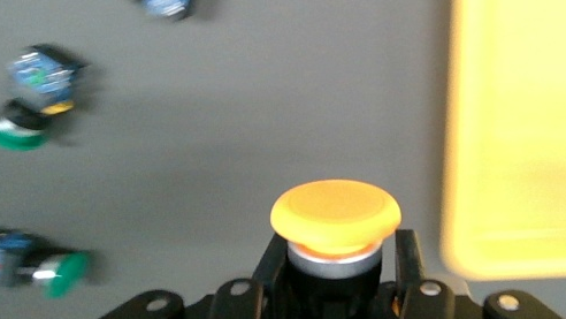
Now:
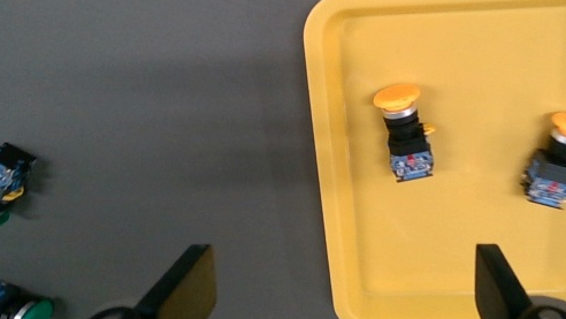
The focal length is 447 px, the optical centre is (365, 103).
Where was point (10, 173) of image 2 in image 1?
[65, 75]
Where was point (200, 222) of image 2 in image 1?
[291, 150]
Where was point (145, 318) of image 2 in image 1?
on the gripper
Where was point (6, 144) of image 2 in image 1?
[52, 43]
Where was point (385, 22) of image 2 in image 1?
out of view
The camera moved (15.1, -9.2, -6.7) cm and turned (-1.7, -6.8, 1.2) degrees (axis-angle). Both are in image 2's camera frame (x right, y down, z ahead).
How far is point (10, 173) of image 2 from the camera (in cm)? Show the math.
In image 1: (65, 75)
Lens distortion: small
With the camera's turn undone = (65, 75) rotated by (1.7, 6.8, -1.2) degrees = (135, 69)
Parallax in x = 135 - 10 = 125 px
Pixels from centre = 135 - 365 = -230 px
Depth = (focal length * move right - pixels from centre * move ahead) / parallax = (447 * 15.1 - (-230) * (-6.7)) / 125 = (6749.7 - 1541) / 125 = 5208.7 / 125 = 41.7 cm
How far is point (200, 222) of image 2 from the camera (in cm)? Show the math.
In image 1: (291, 150)
Lens distortion: small
With the camera's turn undone = (291, 150) rotated by (1.7, 6.8, -1.2) degrees = (346, 137)
Parallax in x = 346 - 200 = 146 px
Pixels from centre = 346 - 365 = -19 px
Depth = (focal length * move right - pixels from centre * move ahead) / parallax = (447 * 15.1 - (-19) * (-6.7)) / 146 = (6749.7 - 127.3) / 146 = 6622.4 / 146 = 45.4 cm
